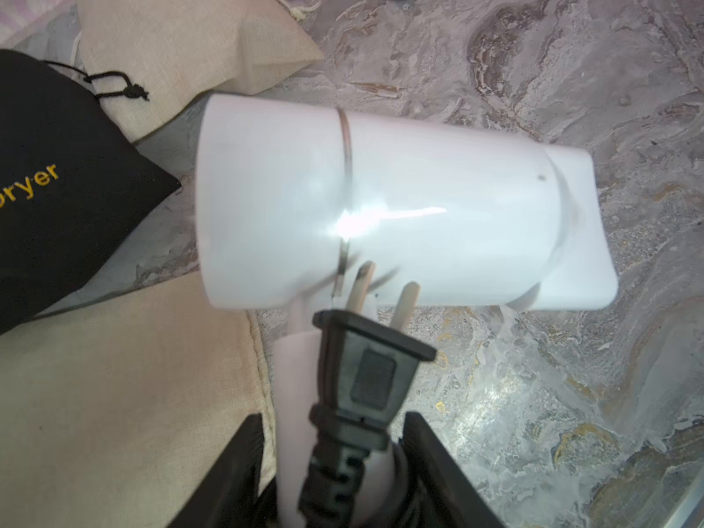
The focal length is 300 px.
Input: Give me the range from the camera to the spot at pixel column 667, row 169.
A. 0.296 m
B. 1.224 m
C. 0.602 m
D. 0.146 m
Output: A. 0.296 m
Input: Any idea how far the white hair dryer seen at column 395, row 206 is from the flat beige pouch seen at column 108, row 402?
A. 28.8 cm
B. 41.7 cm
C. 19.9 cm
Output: A. 28.8 cm
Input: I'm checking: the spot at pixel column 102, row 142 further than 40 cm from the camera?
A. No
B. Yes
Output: A. No
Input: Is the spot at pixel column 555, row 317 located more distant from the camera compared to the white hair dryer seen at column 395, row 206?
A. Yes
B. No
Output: A. Yes
